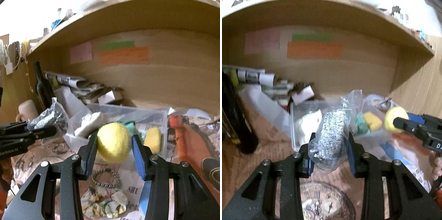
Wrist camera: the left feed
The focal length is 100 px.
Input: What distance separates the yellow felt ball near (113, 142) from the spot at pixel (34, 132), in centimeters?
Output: Approx. 13 cm.
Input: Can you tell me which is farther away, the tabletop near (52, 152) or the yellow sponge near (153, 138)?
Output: The tabletop.
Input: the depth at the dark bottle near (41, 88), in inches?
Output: Approx. 13 in.
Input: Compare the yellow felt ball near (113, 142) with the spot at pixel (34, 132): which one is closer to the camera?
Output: The yellow felt ball near (113, 142).
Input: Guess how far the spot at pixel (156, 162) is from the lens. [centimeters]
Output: Approx. 7 cm.
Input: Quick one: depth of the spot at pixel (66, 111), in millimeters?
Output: Approx. 381 mm.
